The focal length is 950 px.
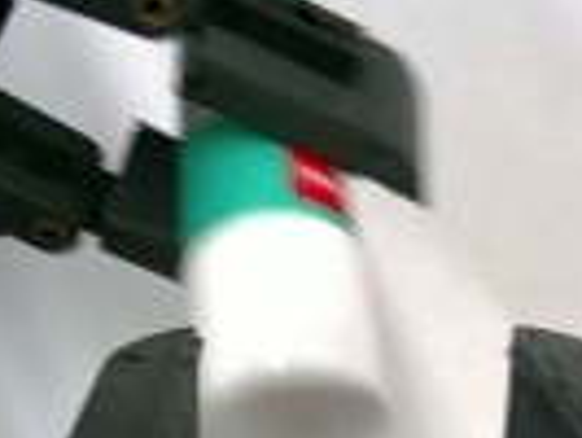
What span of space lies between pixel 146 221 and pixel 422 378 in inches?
3.19

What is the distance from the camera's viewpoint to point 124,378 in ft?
0.280

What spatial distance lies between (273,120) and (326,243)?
1.9 centimetres

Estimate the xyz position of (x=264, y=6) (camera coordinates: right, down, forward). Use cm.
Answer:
(-0.4, -3.0, 13.9)

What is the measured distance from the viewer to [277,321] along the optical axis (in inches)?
4.93

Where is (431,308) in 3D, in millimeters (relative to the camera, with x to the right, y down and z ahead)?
(31, 20, 213)

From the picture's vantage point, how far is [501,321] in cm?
20.8

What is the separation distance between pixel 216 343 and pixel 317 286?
0.016 m

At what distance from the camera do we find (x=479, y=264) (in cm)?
21.5

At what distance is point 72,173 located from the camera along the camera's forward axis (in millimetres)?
160

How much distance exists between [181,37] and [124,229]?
3.5cm

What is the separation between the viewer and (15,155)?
158 mm

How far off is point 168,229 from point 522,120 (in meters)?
0.108

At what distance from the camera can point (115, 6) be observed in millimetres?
130

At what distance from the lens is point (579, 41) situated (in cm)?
23.5

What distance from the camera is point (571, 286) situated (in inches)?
8.17

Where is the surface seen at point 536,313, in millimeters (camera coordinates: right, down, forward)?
(53, 21, 207)

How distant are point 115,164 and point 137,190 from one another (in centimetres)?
10.2
